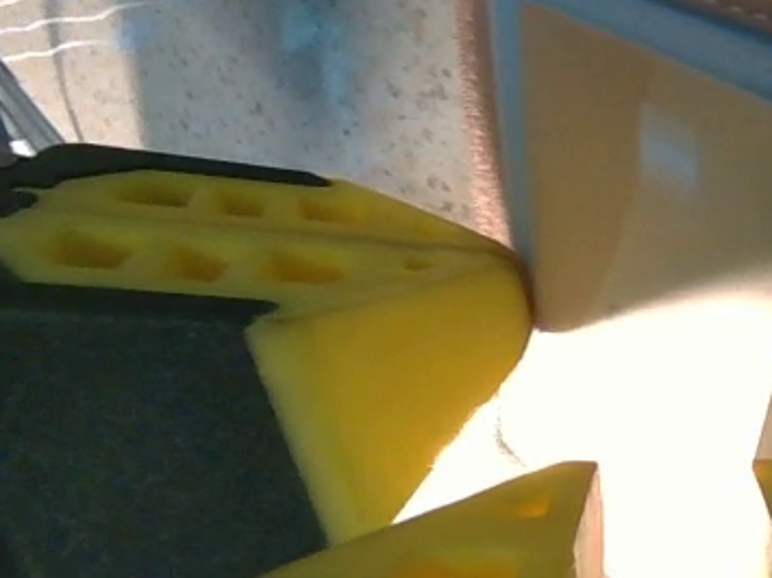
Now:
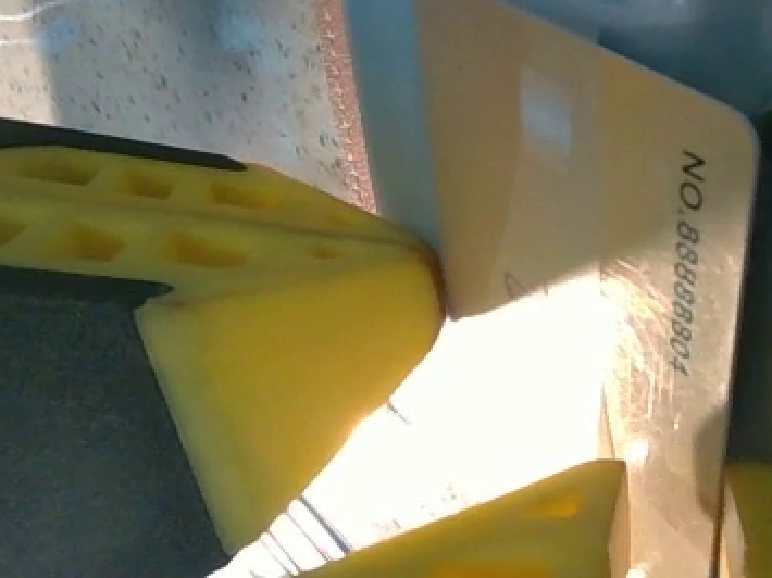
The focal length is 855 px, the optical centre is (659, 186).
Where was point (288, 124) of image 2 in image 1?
[393, 163]
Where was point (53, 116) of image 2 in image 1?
[139, 129]
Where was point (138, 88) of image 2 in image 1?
[230, 111]
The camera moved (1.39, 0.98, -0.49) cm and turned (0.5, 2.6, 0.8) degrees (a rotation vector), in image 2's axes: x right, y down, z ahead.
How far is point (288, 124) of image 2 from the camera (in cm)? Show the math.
In image 1: (393, 163)
Lens distortion: small
Without the rotation = (393, 163) rotated by (-0.5, -2.6, -0.8) degrees = (350, 174)
Disparity in x = 350 - 288 = 62 px
Pixels from centre = 350 - 659 = -309 px
Depth = (focal length * move right - pixels from centre * move ahead) / disparity = (855 * 1.39 - (-309) * (-0.49)) / 62 = (1188.45 - 151.41) / 62 = 1037.04 / 62 = 16.7 cm
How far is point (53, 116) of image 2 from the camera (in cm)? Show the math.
In image 1: (139, 129)
Lens distortion: too large to triangulate
Depth: about 29.6 cm
